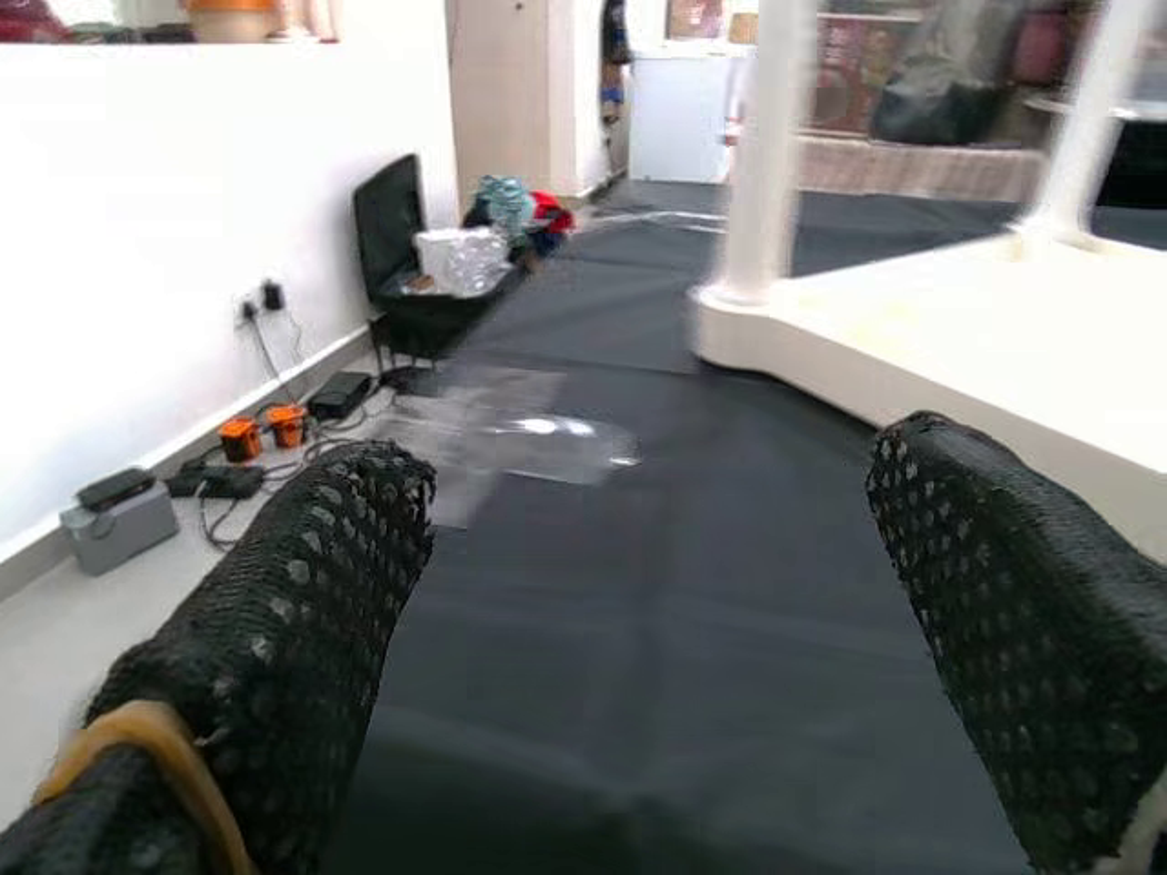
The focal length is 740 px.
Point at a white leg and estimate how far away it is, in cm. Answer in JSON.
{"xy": [763, 201], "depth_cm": 33.4}
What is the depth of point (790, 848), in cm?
17.4
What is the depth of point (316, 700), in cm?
6.6
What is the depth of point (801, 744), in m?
0.198
